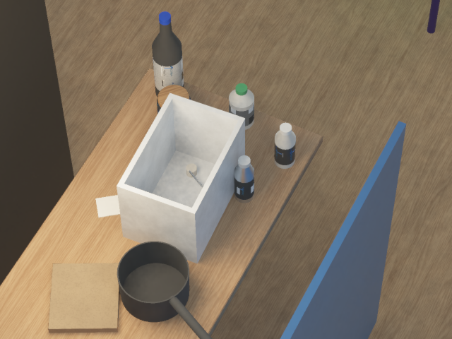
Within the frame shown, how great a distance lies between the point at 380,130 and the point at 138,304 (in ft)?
5.37

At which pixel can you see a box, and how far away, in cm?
(84, 298), 346.3 cm

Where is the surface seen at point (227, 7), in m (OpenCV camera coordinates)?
(0.006, -0.569, 5.110)

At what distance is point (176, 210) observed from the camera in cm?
337.9

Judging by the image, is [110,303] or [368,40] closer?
[110,303]

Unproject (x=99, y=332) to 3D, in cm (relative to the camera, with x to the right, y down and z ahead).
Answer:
(-29.9, 38.3, 343.1)

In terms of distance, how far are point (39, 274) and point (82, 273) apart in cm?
11.1

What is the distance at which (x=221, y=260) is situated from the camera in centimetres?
354.3

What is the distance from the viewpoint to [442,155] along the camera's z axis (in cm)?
473.4

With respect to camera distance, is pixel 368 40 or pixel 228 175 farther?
pixel 368 40

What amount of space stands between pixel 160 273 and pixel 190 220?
0.20 meters

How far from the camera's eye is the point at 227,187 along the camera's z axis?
3571 mm

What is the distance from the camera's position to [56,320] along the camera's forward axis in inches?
134.97

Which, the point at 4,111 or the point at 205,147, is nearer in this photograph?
the point at 205,147

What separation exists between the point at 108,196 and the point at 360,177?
1265mm

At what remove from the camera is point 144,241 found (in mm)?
3558

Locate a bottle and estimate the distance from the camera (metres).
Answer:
(284,147), 3.622 metres

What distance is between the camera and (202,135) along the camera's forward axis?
3.63 m

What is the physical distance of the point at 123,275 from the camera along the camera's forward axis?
348.1 cm
